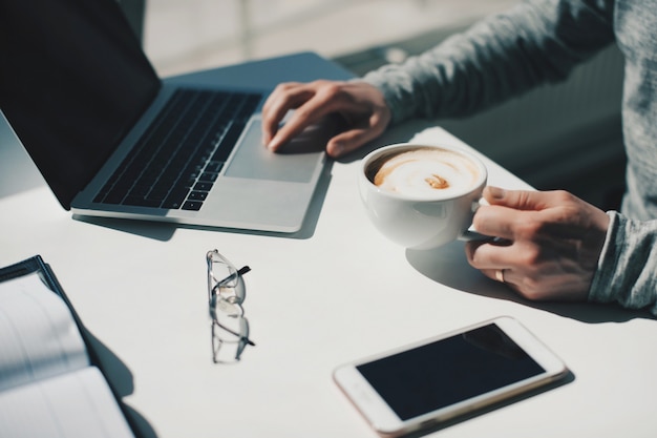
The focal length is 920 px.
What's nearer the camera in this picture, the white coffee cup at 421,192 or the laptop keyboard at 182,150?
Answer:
white coffee cup
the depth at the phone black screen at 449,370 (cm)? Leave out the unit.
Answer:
68.1
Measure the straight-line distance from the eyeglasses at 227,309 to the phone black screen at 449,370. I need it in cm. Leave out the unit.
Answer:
18.8
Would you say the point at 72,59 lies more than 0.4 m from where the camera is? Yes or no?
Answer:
yes
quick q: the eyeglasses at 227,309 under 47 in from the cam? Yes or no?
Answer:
yes
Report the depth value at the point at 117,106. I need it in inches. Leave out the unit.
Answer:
38.4
